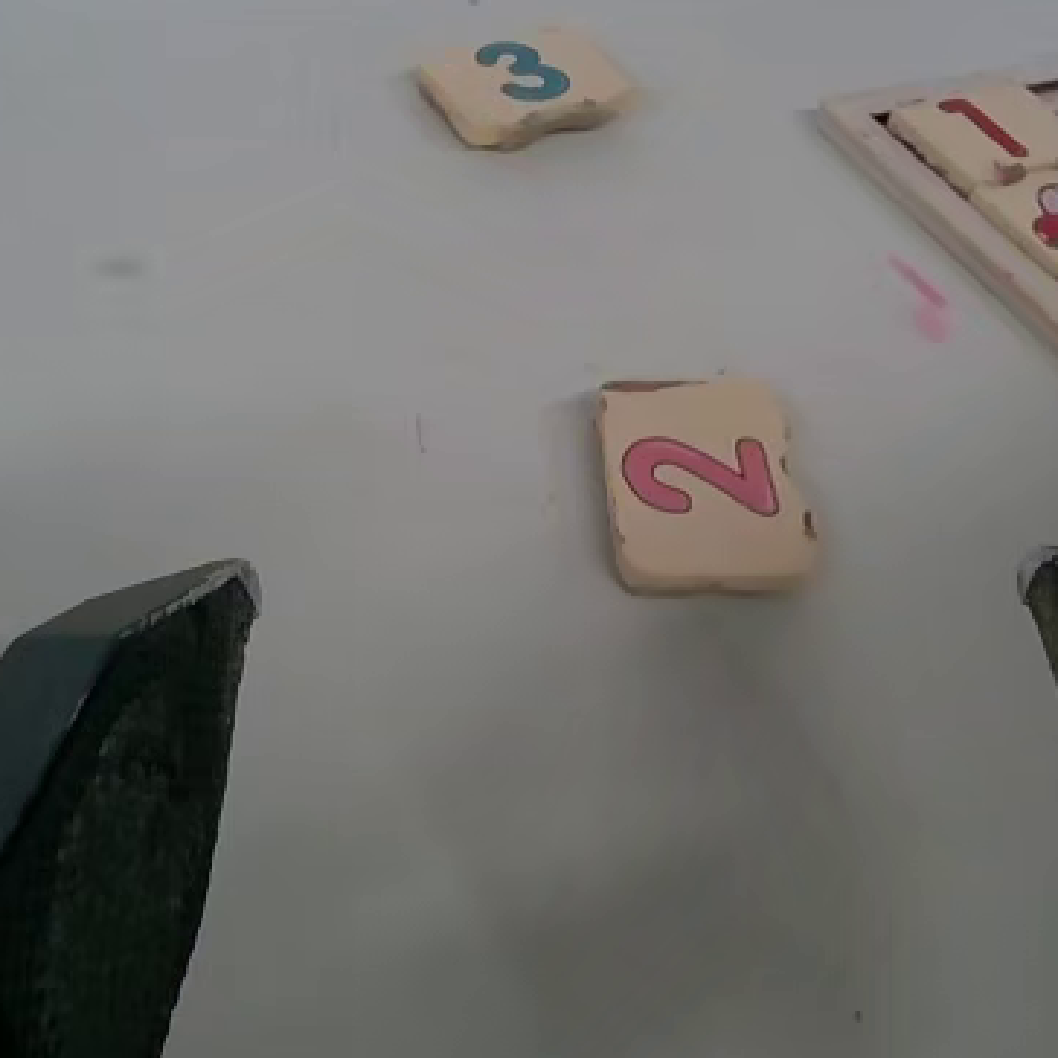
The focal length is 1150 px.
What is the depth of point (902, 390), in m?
0.181
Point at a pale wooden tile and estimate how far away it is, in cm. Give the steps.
Position in the image: (707, 513)
Endpoints: (607, 489), (796, 483)
Apparent size = √((796 − 607)² + (489 − 483)²) = 189 px
True size ≈ 2.7 cm
Depth = focal length × true size ÷ apparent size = 1150 × 2.7 ÷ 189 = 16.4 cm
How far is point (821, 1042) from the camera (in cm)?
11.5
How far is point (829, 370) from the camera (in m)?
0.182
